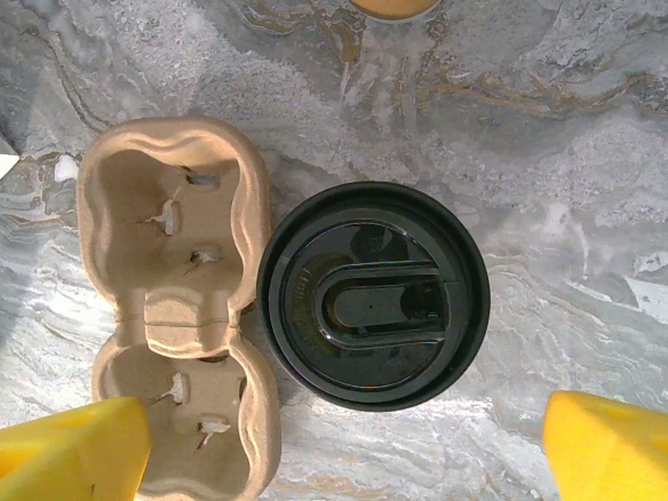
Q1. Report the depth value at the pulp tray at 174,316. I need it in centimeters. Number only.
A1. 23.7

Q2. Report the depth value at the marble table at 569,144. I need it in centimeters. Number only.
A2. 23.3

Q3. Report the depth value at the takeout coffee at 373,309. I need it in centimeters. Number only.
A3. 15.6

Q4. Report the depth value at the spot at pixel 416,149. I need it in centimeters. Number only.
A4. 24.9

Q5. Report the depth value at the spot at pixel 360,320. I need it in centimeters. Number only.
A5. 15.8

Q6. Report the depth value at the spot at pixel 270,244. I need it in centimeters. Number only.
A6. 17.4

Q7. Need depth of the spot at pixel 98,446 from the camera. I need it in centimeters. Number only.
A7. 7.8

